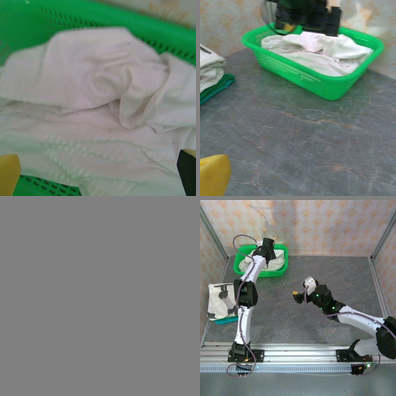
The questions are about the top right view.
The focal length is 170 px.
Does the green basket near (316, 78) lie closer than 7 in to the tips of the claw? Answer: no
